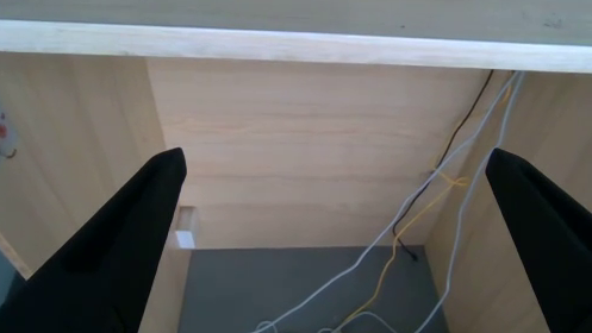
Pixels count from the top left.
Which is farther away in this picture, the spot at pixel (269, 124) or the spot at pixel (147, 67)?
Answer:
spot at pixel (269, 124)
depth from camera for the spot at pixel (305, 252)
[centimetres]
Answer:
120.9
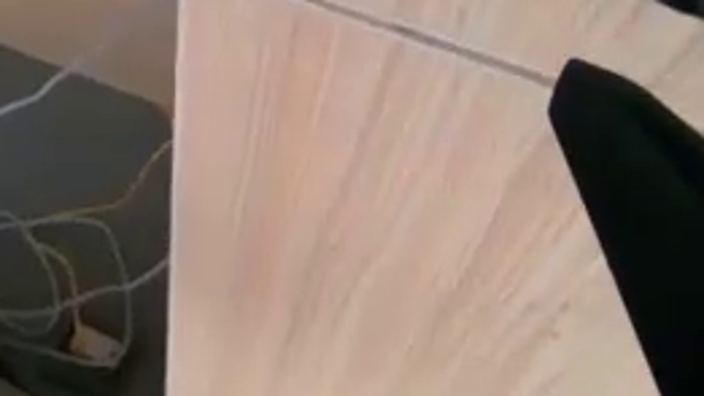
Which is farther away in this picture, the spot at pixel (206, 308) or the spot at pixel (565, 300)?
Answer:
spot at pixel (206, 308)
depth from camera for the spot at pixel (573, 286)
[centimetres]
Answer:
49.0
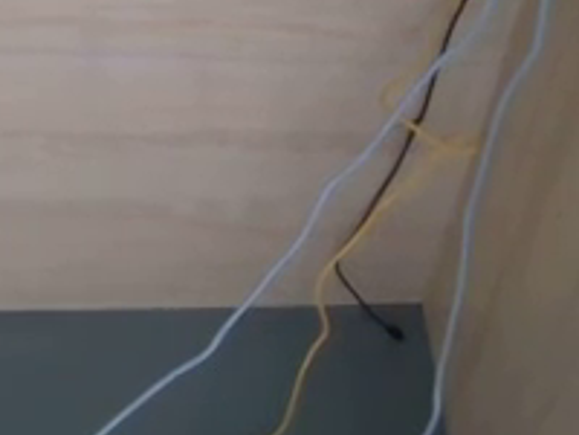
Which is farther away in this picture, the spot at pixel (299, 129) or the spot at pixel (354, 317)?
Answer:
spot at pixel (354, 317)
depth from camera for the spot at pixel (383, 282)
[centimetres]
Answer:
123.6
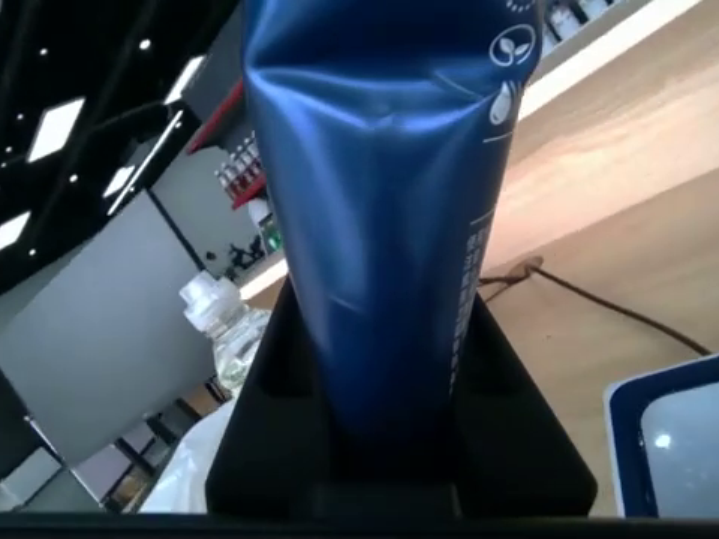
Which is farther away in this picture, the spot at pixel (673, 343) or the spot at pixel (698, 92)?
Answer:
spot at pixel (698, 92)
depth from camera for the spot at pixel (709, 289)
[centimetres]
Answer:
34.6
